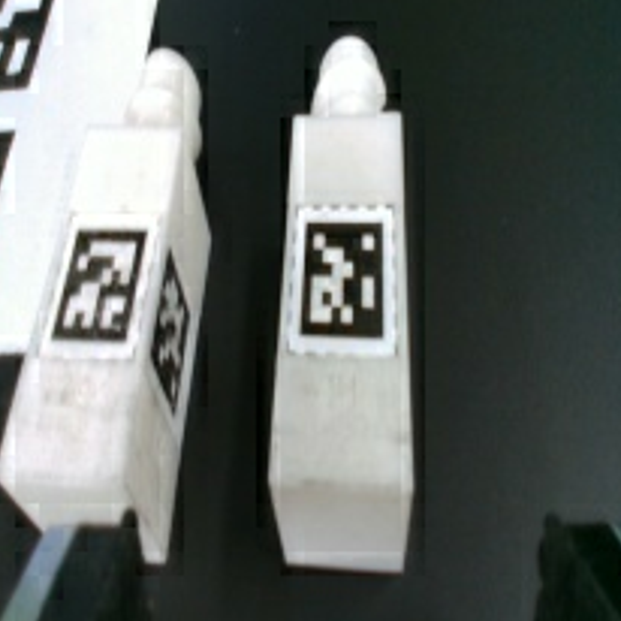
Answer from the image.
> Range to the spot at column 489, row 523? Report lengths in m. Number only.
0.124
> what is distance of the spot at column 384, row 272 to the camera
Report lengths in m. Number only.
0.115
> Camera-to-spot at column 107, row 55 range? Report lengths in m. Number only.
0.196
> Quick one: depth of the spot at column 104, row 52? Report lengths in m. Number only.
0.197
